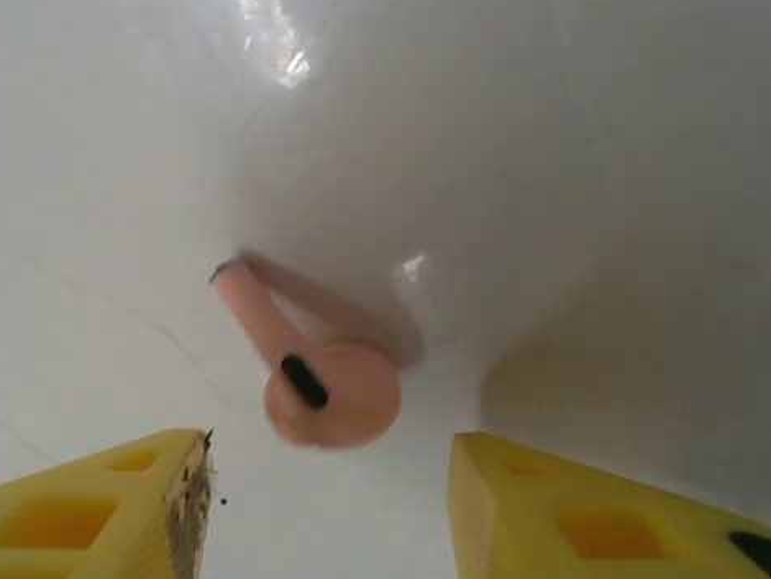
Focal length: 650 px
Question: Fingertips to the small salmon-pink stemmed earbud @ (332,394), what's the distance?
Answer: 1.2 cm away.

